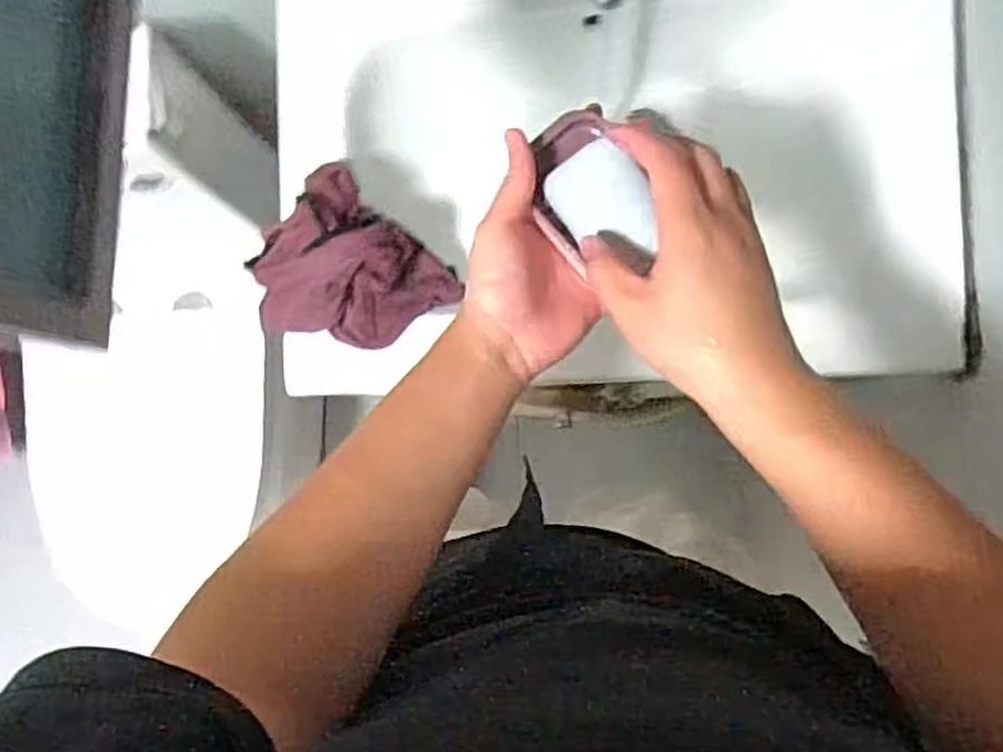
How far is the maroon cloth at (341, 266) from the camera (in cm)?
74.4
